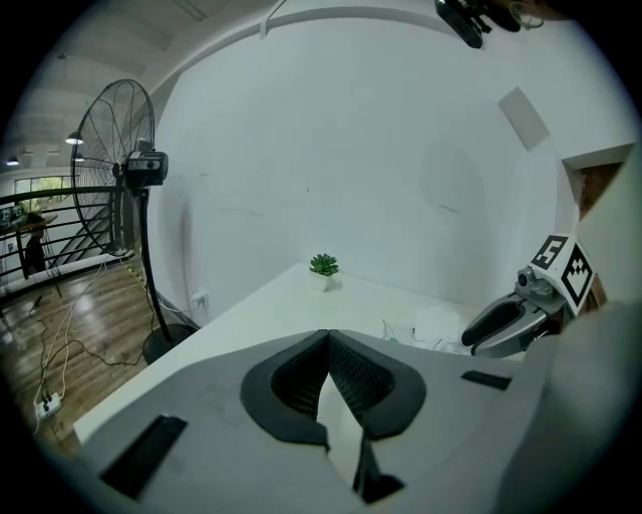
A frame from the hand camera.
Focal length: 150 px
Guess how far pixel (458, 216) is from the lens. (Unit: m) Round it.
Approximately 0.39 metres
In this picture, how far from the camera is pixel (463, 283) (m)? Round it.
Approximately 0.42 metres
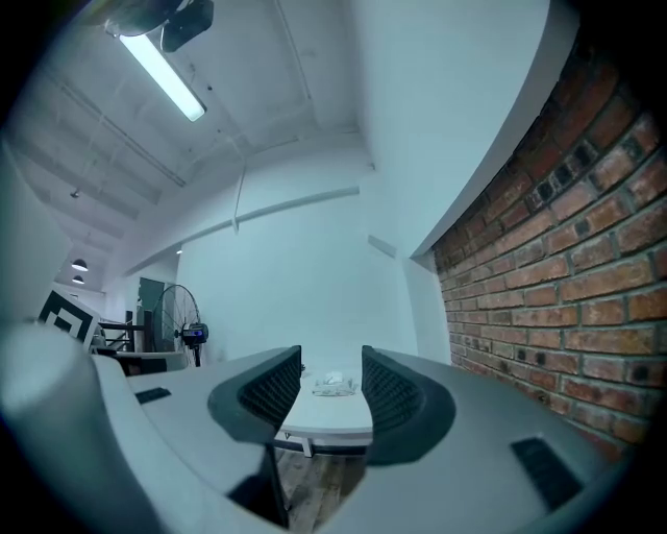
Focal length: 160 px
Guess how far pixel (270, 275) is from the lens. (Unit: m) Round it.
Approximately 1.21 metres
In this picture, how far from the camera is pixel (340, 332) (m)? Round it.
Approximately 1.01 metres
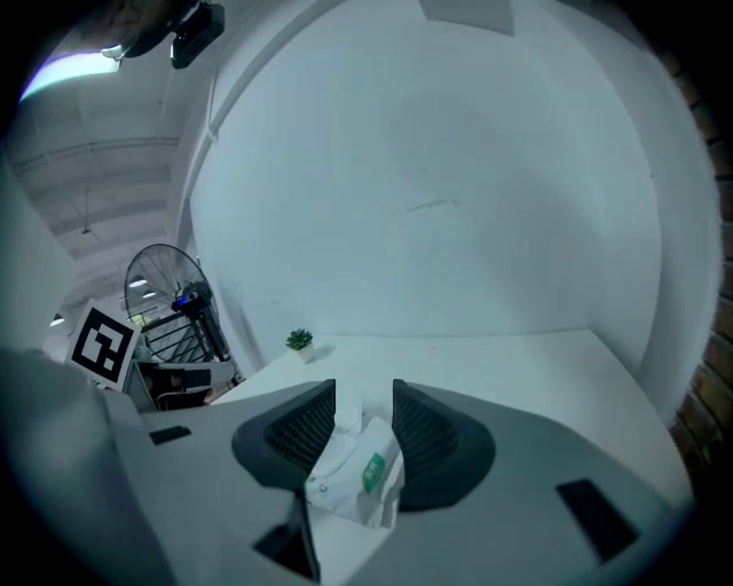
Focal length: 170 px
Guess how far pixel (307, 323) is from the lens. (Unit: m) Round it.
Approximately 0.62 metres
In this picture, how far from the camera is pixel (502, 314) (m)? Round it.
Approximately 0.30 metres
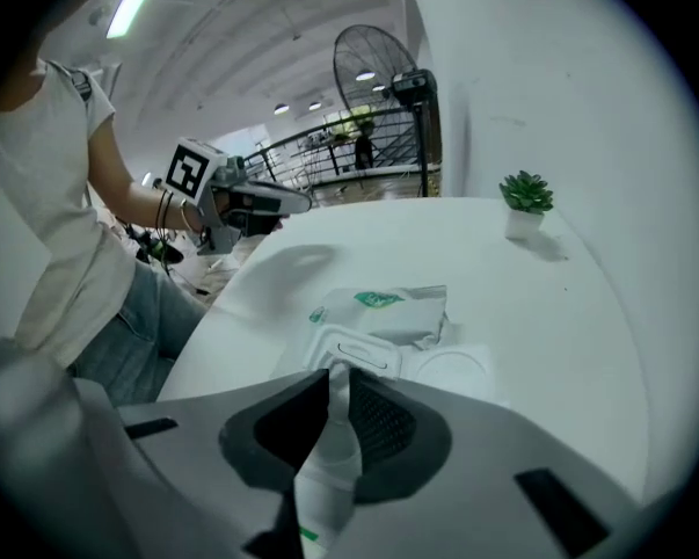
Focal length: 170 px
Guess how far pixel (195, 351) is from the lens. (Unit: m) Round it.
Approximately 0.18 metres
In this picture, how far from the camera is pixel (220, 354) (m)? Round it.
Approximately 0.17 metres
